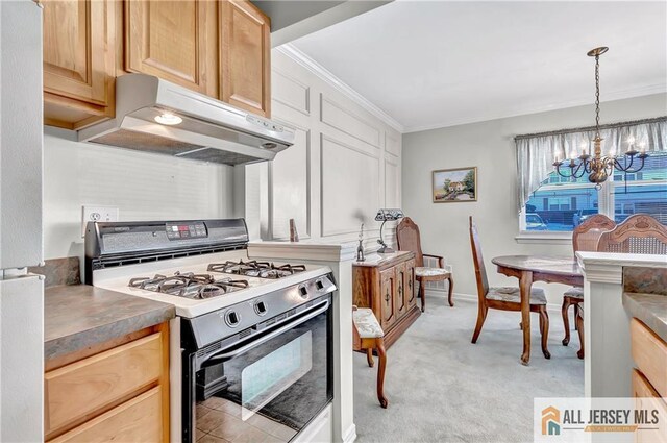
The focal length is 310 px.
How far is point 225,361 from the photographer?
0.97 metres

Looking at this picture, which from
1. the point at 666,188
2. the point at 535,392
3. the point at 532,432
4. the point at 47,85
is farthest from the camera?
the point at 666,188

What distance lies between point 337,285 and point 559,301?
3.67 m

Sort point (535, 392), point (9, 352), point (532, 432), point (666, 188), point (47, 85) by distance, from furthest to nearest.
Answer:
point (666, 188)
point (535, 392)
point (532, 432)
point (47, 85)
point (9, 352)

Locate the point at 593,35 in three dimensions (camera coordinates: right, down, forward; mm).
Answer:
(1989, -1419, 2408)

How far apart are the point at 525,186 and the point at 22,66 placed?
454cm

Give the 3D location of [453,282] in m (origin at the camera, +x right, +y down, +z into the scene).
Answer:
(1.71, 0.87, 4.47)

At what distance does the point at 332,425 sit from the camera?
1592 mm

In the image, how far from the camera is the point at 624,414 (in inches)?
41.1

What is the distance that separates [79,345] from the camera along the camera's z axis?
2.36 feet

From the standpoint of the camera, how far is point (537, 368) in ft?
8.09

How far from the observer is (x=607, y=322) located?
1.10 metres

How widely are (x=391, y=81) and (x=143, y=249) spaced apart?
2760 mm

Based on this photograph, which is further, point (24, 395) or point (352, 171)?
point (352, 171)

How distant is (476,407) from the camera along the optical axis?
6.46 feet

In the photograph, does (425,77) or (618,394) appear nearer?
(618,394)

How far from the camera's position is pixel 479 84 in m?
3.30

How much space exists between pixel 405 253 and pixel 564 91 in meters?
2.53

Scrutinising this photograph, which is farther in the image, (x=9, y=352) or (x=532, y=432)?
(x=532, y=432)

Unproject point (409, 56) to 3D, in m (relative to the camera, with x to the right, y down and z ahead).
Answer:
(0.64, -1.40, 2.69)

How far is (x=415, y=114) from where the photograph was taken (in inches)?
165

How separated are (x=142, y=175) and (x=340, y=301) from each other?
3.75 feet

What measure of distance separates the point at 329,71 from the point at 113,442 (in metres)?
2.93
